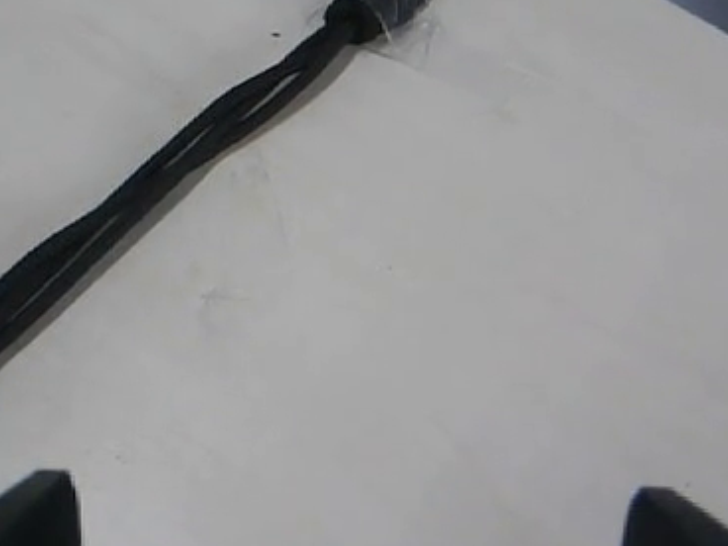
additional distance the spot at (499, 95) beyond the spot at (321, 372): 90 mm
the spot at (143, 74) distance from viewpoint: 421 mm
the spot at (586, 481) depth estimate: 359 mm
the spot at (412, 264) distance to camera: 395 mm
